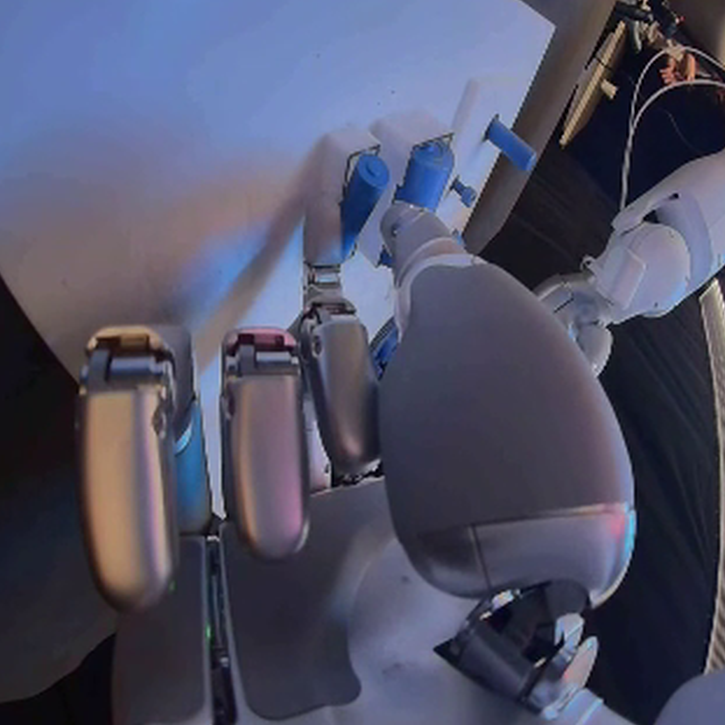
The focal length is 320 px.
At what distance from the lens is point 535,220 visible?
137.5 centimetres

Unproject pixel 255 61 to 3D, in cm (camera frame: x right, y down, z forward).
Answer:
(-3.1, -6.5, 6.7)

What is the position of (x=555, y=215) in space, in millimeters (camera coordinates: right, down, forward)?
(1082, -626, 1462)

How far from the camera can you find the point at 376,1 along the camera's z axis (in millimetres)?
77

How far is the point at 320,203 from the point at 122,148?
75 mm

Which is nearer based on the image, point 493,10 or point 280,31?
point 280,31

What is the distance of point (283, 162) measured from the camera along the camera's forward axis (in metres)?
0.10

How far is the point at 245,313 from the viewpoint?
13.9 centimetres

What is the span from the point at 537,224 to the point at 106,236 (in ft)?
5.54

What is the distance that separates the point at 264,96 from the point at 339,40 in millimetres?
30

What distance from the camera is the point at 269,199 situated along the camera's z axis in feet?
0.35

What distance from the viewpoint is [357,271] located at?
20.6cm

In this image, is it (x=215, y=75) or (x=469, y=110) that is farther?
(x=469, y=110)

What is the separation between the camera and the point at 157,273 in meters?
0.09

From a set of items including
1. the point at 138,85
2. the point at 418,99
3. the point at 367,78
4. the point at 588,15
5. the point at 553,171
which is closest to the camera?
the point at 138,85

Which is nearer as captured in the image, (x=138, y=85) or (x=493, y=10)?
(x=138, y=85)

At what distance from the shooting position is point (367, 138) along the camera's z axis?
11.0cm

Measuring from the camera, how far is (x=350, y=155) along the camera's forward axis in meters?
0.10

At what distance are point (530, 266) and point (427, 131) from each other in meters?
1.32

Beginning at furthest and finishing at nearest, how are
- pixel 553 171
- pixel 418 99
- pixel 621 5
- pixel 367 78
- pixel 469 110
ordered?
pixel 553 171
pixel 621 5
pixel 469 110
pixel 418 99
pixel 367 78

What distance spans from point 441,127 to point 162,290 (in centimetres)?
13.7

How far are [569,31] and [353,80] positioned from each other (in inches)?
13.75

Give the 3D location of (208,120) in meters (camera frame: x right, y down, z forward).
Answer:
(-0.043, -0.051, 0.070)
